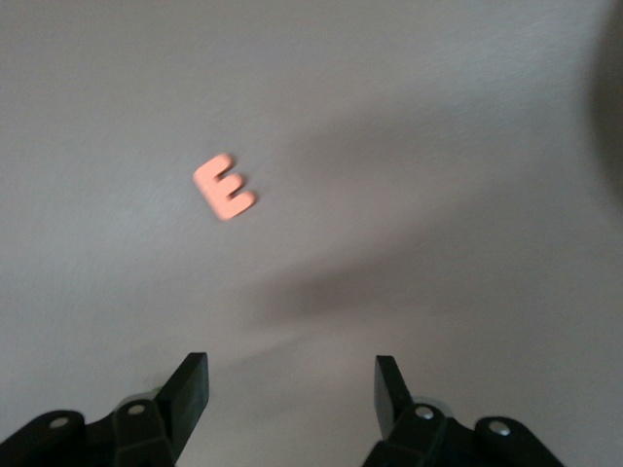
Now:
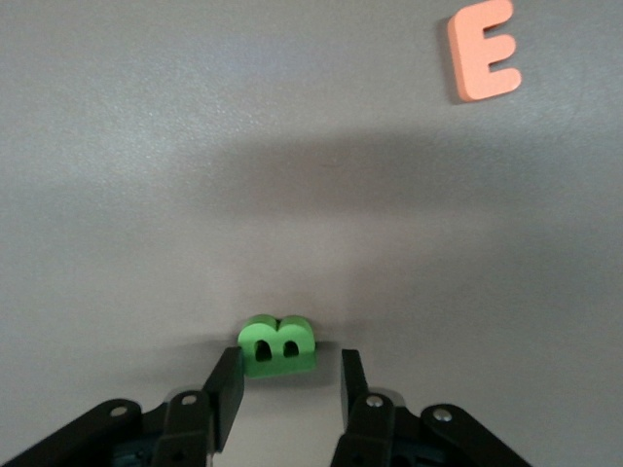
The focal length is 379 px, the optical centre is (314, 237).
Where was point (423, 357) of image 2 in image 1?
[274, 387]
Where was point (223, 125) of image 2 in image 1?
[87, 279]
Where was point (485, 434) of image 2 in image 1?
on the gripper
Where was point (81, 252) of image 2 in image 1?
[29, 381]
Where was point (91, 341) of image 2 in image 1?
hidden
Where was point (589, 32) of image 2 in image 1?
[290, 151]
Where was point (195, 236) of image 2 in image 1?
[95, 351]
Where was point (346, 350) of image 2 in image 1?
on the gripper
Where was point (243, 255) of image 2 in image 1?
[129, 354]
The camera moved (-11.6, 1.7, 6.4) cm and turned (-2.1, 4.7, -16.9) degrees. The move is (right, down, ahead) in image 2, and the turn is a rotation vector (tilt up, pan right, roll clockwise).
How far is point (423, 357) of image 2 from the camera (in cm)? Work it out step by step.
In image 1: (274, 387)
Lens distortion: small
With the camera's turn undone = (274, 387) rotated by (2.1, -4.7, 16.9) degrees = (203, 351)
Parallax in x = 203 - 423 = -220 px
Pixels from centre = 203 - 314 = -111 px
Depth = (focal length * move right - pixels from centre * move ahead) / parallax = (379 * (-11.6) - (-111) * 6.4) / (-220) = (-4396.4 - (-710.4)) / (-220) = -3686 / (-220) = 16.8 cm
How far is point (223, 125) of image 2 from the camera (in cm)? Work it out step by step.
In image 1: (87, 279)
Lens distortion: small
With the camera's turn undone = (87, 279) rotated by (2.1, -4.7, 16.9) degrees = (42, 191)
Parallax in x = 42 - 223 = -181 px
Pixels from centre = 42 - 314 = -272 px
Depth = (focal length * move right - pixels from centre * move ahead) / parallax = (379 * (-11.6) - (-272) * 6.4) / (-181) = (-4396.4 - (-1740.8)) / (-181) = -2655.6 / (-181) = 14.7 cm
